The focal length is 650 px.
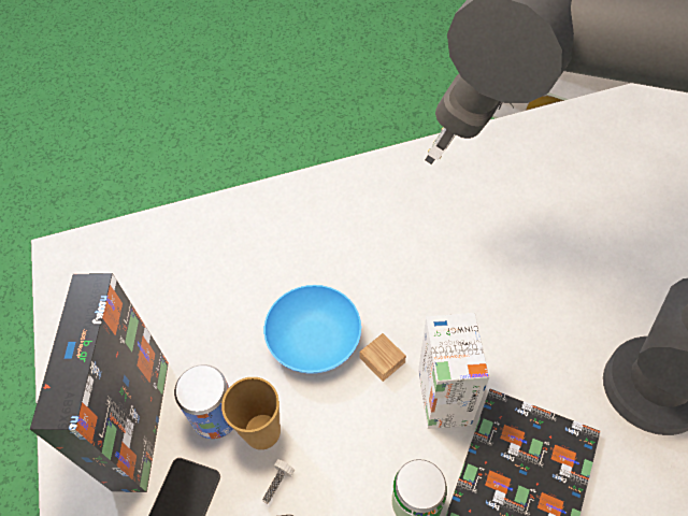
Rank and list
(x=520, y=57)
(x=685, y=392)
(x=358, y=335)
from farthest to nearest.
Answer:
(x=358, y=335) > (x=685, y=392) > (x=520, y=57)

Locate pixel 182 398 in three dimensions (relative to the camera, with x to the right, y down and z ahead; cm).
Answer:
(-22.2, 19.2, 87.6)

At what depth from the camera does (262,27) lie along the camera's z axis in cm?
266.2

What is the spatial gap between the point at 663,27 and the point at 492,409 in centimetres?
59.1

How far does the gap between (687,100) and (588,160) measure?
258 mm

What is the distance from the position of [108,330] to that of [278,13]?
2.23 meters

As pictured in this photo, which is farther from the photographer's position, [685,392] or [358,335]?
[358,335]

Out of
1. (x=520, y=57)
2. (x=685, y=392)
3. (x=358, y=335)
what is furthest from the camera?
(x=358, y=335)

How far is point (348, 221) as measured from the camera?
46.00 inches

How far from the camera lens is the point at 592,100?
131.0cm

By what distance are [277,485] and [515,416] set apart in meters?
0.35

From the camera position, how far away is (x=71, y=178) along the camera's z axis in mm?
2245

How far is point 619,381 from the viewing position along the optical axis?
95.1 centimetres

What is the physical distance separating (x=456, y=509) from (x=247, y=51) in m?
2.13

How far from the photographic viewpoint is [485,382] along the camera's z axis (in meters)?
0.82

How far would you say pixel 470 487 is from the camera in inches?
35.38

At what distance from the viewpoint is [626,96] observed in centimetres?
131.2

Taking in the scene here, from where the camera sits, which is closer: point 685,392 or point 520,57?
point 520,57

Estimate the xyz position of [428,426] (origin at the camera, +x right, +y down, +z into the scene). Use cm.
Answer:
(12.1, 24.3, 94.5)

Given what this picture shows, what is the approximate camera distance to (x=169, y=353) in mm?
1036

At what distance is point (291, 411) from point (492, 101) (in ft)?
1.77

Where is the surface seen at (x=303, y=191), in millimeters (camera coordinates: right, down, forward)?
(-76, -124, 1211)
